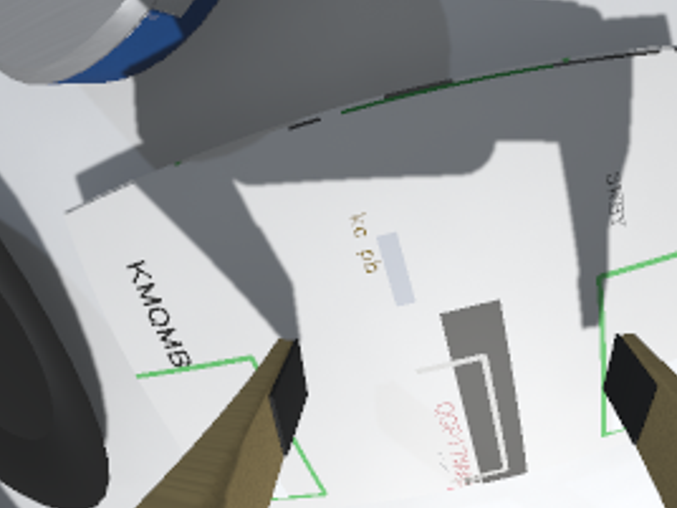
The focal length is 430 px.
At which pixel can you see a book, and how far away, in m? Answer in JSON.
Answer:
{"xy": [425, 269], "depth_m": 0.106}

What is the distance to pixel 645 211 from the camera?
0.302ft

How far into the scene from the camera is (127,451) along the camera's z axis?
171 millimetres

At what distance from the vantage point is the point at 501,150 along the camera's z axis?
0.094 metres

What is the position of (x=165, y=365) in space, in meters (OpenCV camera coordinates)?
(-0.057, 0.035, 0.129)

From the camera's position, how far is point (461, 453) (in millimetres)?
126

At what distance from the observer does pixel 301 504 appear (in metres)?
0.144

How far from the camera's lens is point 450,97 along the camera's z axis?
0.091 meters

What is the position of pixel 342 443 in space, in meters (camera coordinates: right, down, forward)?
(0.000, 0.060, 0.130)

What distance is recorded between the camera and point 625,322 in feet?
0.338

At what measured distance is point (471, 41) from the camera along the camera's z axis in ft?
0.323
